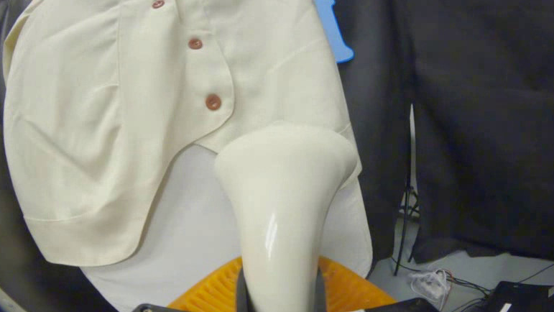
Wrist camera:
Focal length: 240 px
How far does the camera sit from the glossy cream plastic garment steamer seen at (x=281, y=214)? [inches]
4.6 in.

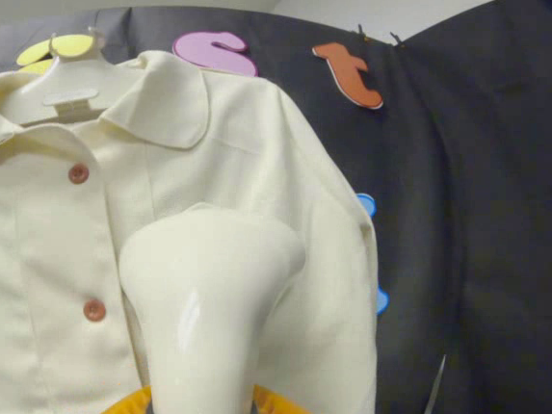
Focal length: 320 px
How far does the camera sit from point (x=83, y=393)? [inches]
4.7 in.

